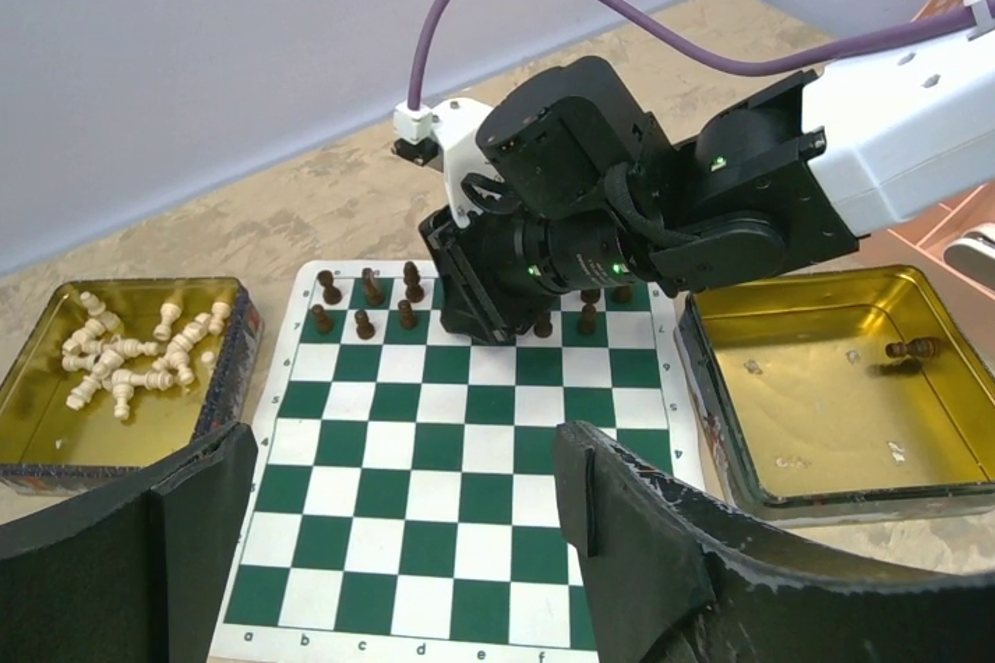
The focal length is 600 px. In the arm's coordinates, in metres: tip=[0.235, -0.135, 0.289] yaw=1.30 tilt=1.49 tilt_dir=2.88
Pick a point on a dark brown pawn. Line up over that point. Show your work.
Dark brown pawn: pixel (332, 296)
Where the gripper would land: (478, 648)
Error right in the image ≈ -0.117 m
Error up in the image ≈ 0.281 m
Image right, in the arm's axes = (cos(yaw), sin(yaw)) = (cos(1.30), sin(1.30)) = (0.267, 0.964)
Image up, in the arm's axes = (-sin(yaw), cos(yaw)) = (-0.964, 0.267)
Move = error right × image right + error up × image up = -0.117 × (0.267, 0.964) + 0.281 × (-0.964, 0.267) = (-0.302, -0.038) m
New position = tip + move = (0.235, -0.135) + (-0.302, -0.038) = (-0.067, -0.173) m
Length of the move = √((-0.302)² + (-0.038)²) = 0.304 m
Lined up before moving (within 0.02 m)? 0.304 ≥ 0.02, so no
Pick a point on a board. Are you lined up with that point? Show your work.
Board: pixel (406, 561)
Where the gripper would land: (478, 648)
Error right in the image ≈ -0.046 m
Error up in the image ≈ 0.053 m
Image right, in the arm's axes = (cos(yaw), sin(yaw)) = (cos(1.30), sin(1.30)) = (0.267, 0.964)
Image up, in the arm's axes = (-sin(yaw), cos(yaw)) = (-0.964, 0.267)
Move = error right × image right + error up × image up = -0.046 × (0.267, 0.964) + 0.053 × (-0.964, 0.267) = (-0.063, -0.030) m
New position = tip + move = (0.235, -0.135) + (-0.063, -0.030) = (0.172, -0.165) m
Length of the move = √((-0.063)² + (-0.030)²) = 0.070 m
Lined up (within 0.02 m)? 0.070 ≥ 0.02, so no
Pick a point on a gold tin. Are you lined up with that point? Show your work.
Gold tin: pixel (854, 433)
Where the gripper would land: (478, 648)
Error right in the image ≈ 0.272 m
Error up in the image ≈ 0.130 m
Image right, in the arm's axes = (cos(yaw), sin(yaw)) = (cos(1.30), sin(1.30)) = (0.267, 0.964)
Image up, in the arm's axes = (-sin(yaw), cos(yaw)) = (-0.964, 0.267)
Move = error right × image right + error up × image up = 0.272 × (0.267, 0.964) + 0.130 × (-0.964, 0.267) = (-0.053, 0.297) m
New position = tip + move = (0.235, -0.135) + (-0.053, 0.297) = (0.182, 0.162) m
Length of the move = √((-0.053)² + 0.297²) = 0.302 m
Lined up (within 0.02 m)? 0.302 ≥ 0.02, so no
